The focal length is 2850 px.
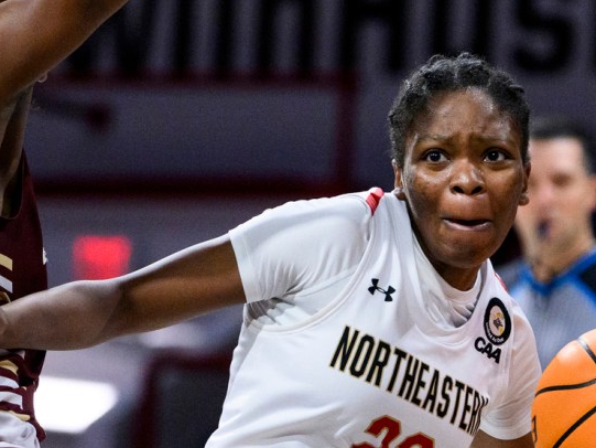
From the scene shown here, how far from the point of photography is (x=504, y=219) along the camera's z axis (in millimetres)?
4993

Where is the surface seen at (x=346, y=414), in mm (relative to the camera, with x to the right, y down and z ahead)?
(83, 325, 4869)

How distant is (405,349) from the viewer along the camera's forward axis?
4936 mm

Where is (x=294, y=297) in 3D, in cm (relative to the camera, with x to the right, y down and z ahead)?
(-1, 13, 497)

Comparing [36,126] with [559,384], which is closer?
[559,384]

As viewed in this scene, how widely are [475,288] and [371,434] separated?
468mm

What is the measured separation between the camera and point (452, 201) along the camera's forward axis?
16.1ft

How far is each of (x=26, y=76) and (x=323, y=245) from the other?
0.75 metres

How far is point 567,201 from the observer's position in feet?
27.0

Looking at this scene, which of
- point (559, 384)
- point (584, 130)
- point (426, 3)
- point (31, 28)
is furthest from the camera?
point (426, 3)

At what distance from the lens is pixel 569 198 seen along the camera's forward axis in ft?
27.0

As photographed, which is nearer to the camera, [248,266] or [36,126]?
[248,266]

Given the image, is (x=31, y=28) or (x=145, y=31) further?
(x=145, y=31)

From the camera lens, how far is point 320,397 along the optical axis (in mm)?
4878

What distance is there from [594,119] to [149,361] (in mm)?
4419

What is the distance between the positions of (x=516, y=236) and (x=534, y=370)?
36.1ft

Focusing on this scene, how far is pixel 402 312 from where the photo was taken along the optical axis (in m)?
4.97

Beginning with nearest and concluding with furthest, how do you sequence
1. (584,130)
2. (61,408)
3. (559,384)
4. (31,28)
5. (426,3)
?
(31,28)
(559,384)
(584,130)
(61,408)
(426,3)

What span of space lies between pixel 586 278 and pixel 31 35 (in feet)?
12.9

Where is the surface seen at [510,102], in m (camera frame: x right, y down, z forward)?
(0.37, -0.21, 5.01)

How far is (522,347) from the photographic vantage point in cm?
546

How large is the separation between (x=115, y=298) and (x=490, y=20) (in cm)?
1324

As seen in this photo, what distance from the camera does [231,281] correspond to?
4.79 meters
